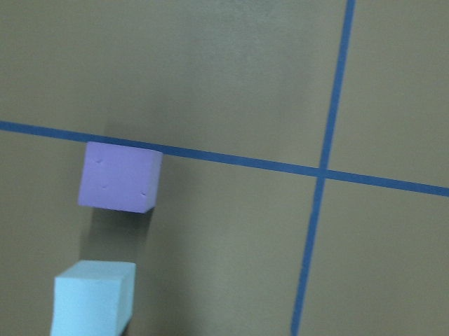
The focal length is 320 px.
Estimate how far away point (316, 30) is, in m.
0.345
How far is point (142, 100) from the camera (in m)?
0.339
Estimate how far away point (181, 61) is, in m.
0.341
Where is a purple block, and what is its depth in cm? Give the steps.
Location: (121, 174)
Opposite edges: (115, 209), (124, 146)
Size in pixels = √((124 - 115)² + (209 - 146)²) = 64 px
Actual size ≈ 5.4 cm
Distance = focal length × actual size / size in pixels = 320 × 5.4 / 64 = 27.0 cm
